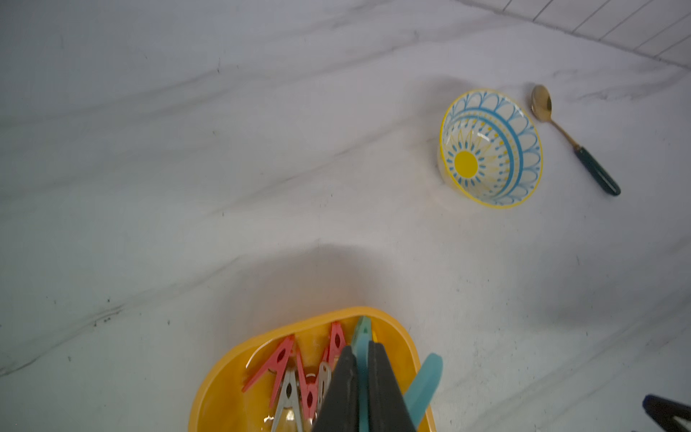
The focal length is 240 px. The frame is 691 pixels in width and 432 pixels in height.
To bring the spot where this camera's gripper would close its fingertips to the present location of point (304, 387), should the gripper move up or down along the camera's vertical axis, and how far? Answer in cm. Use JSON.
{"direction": "down", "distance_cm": 9.6}

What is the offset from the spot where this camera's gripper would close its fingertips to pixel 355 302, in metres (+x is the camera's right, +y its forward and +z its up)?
(0.001, 0.160, -0.034)

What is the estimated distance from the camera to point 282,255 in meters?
0.245

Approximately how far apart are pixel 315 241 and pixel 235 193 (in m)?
0.092

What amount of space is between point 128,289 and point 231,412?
0.443ft

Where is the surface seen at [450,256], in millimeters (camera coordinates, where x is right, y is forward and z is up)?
(112, 286, -45)

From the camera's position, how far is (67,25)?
23.5 centimetres

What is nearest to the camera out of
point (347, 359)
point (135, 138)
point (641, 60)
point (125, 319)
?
point (347, 359)

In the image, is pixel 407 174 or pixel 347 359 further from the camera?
pixel 407 174

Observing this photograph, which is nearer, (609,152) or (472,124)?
(472,124)

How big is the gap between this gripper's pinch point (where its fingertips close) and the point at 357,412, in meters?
0.026

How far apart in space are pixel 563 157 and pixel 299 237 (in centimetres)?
38.2

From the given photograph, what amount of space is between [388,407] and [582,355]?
389 millimetres

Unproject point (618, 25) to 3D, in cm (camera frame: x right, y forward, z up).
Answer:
(40.8, 37.4, 27.8)

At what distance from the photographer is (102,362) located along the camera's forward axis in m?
0.203

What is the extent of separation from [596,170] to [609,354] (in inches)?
9.19

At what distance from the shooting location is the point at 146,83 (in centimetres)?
24.2

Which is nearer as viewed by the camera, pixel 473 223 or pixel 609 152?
pixel 473 223

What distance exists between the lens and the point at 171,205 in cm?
23.1

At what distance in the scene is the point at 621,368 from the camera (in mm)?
318

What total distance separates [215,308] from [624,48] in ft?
2.298

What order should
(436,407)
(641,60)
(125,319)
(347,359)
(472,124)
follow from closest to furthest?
(347,359), (125,319), (436,407), (472,124), (641,60)

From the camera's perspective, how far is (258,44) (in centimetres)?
27.4

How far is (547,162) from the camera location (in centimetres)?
34.0

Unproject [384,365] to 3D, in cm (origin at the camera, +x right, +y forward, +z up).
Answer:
(1.0, 7.9, -4.5)

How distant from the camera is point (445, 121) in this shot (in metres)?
0.274

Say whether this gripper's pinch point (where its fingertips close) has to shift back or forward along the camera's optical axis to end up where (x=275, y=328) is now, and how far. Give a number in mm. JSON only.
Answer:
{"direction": "forward", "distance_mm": 139}
